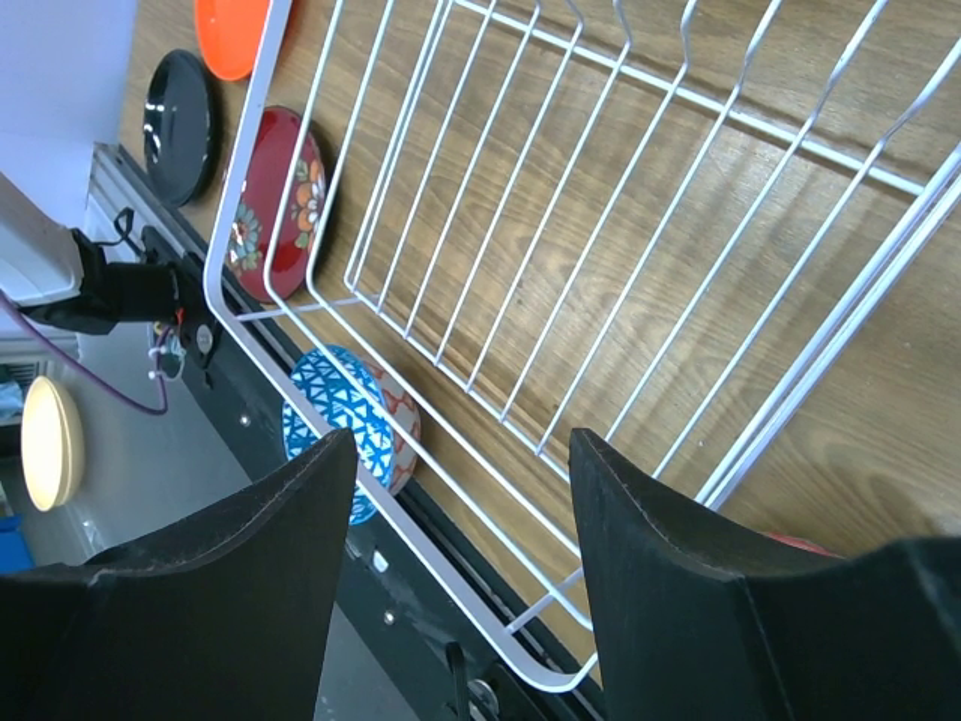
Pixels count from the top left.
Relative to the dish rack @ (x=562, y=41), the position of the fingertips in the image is lower.
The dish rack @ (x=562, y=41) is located 263 mm from the end effector's fingertips.
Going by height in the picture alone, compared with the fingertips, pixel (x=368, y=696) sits lower.
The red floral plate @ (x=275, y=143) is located 425 mm from the end effector's fingertips.
